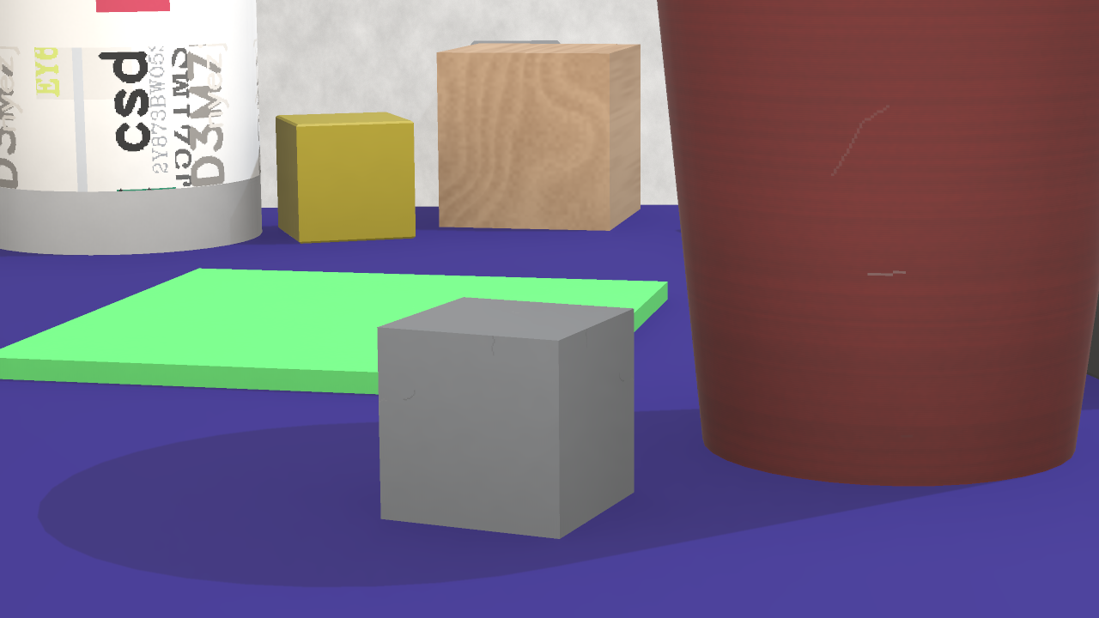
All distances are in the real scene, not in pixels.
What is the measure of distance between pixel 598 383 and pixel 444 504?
0.083ft

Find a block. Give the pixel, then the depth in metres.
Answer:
(345, 177), 0.543 metres

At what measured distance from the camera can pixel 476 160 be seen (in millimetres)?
566

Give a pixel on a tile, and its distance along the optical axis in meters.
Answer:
(276,327), 0.408 meters

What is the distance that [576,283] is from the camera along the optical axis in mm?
456

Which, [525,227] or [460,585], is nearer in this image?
[460,585]

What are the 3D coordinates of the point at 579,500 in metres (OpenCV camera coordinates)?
(0.004, 0.024, 0.285)

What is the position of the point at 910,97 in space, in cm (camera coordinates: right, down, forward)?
(4.7, -2.7, 29.1)

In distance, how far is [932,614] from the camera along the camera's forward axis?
0.249 metres

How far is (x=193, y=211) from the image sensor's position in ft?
1.745

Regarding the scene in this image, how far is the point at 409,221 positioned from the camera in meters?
0.549

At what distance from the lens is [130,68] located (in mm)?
520

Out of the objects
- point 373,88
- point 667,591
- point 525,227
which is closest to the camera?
point 667,591

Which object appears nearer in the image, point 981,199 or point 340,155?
point 981,199

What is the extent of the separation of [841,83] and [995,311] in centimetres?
3.8

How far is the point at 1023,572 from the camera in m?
0.265

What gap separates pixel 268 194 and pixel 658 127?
0.775m

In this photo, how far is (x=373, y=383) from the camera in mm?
367

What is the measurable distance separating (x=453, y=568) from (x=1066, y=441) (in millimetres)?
99
